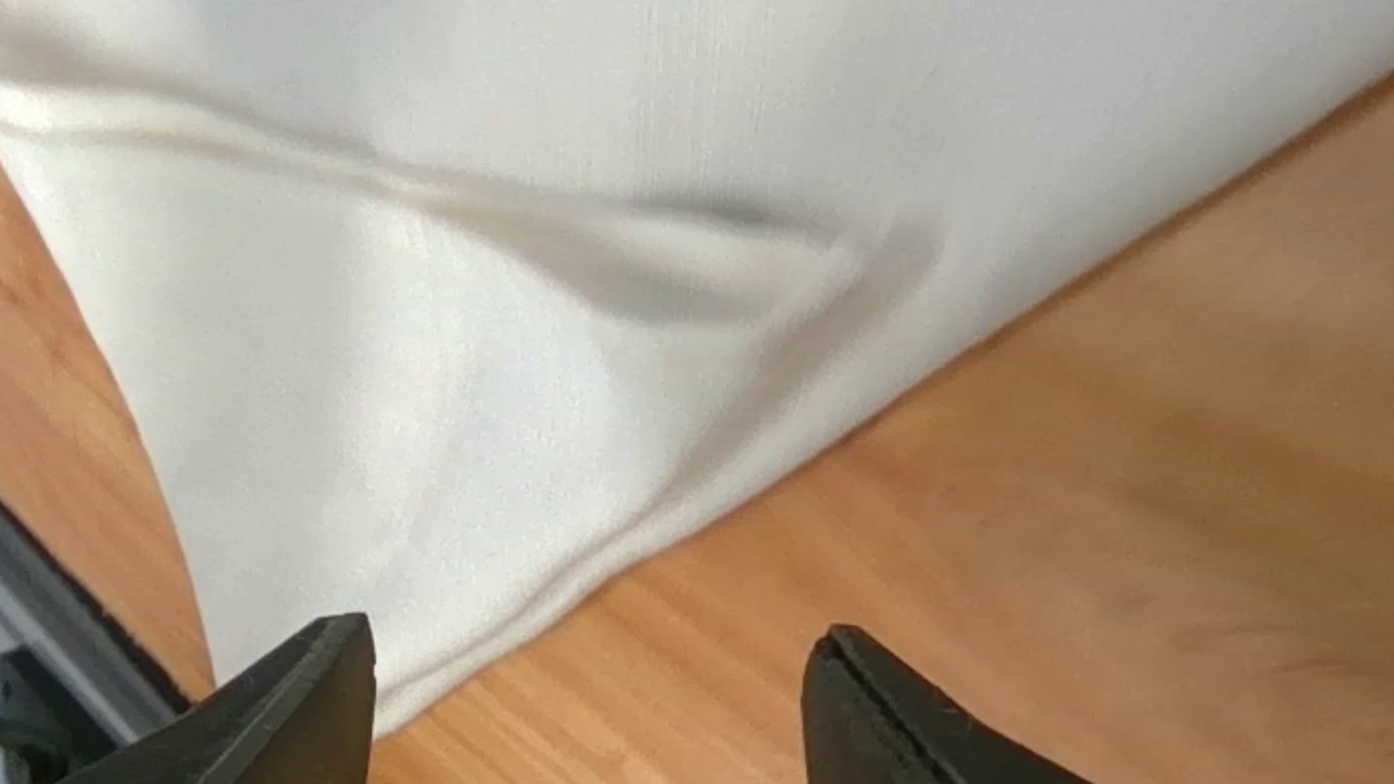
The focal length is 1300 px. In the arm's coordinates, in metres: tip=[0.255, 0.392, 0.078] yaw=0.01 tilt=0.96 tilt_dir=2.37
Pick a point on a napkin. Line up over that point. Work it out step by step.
Napkin: pixel (676, 93)
Spot straight below the gripper: (900, 538)
Error right in the image ≈ -0.042 m
Error up in the image ≈ 0.064 m
Image right, in the arm's axes = (cos(yaw), sin(yaw)) = (cos(0.01), sin(0.01)) = (1.000, 0.010)
Image up, in the arm's axes = (-sin(yaw), cos(yaw)) = (-0.010, 1.000)
Move = error right * image right + error up * image up = -0.042 * (1.000, 0.010) + 0.064 * (-0.010, 1.000) = (-0.043, 0.064) m
Goal = tip + move = (0.255, 0.392) + (-0.043, 0.064) = (0.212, 0.456) m
Length of the move = sqrt((-0.043)^2 + 0.064^2) = 0.077 m
Lined up to begin with (within 0.02 m)? 0.077 >= 0.02, so no
